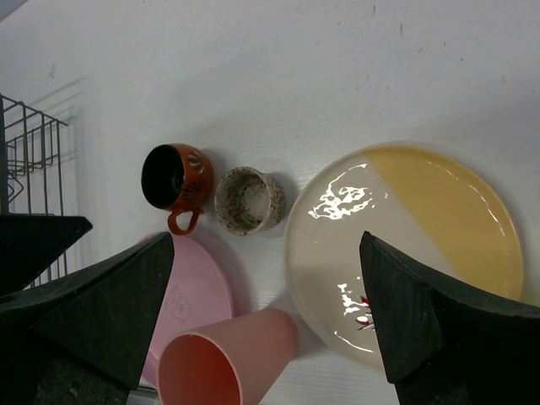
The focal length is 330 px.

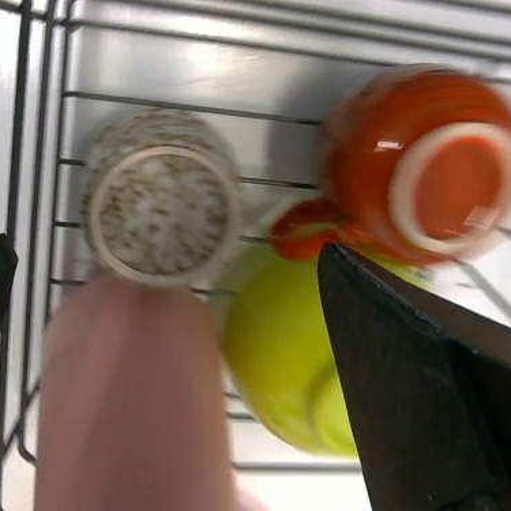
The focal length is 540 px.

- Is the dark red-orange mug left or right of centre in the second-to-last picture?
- Left.
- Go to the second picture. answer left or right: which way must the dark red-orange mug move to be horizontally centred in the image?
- Left.
